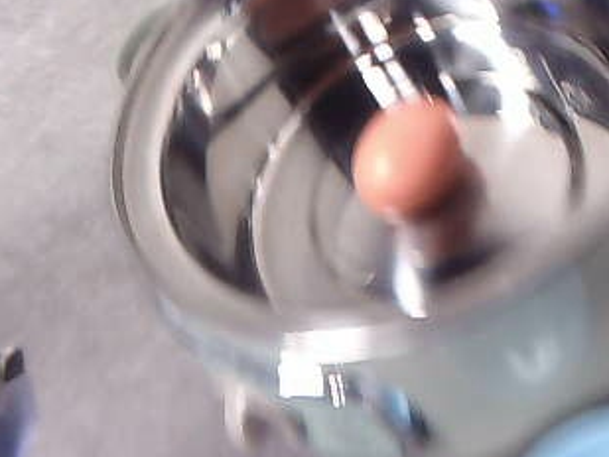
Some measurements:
Please report the distance between the lens and the steamer @ (428, 154).
Answer:
That's 37.8 cm.
Please report the distance between the lens and pixel (247, 329).
Answer:
That's 31.3 cm.
Please report the distance between the lens and pixel (485, 194).
Answer:
That's 44.1 cm.
Please report the distance between the lens and pixel (525, 73).
Answer:
That's 42.2 cm.
Please report the distance between the lens and pixel (568, 152).
Answer:
That's 42.4 cm.
Please report the distance between the lens and pixel (466, 203).
Answer:
That's 44.3 cm.
Estimate the distance from the camera to pixel (93, 207).
Answer:
About 57.7 cm from the camera.
How much distance lies between the steamer @ (428, 154) and pixel (525, 73), point to point?
Answer:
Estimated: 8.1 cm.
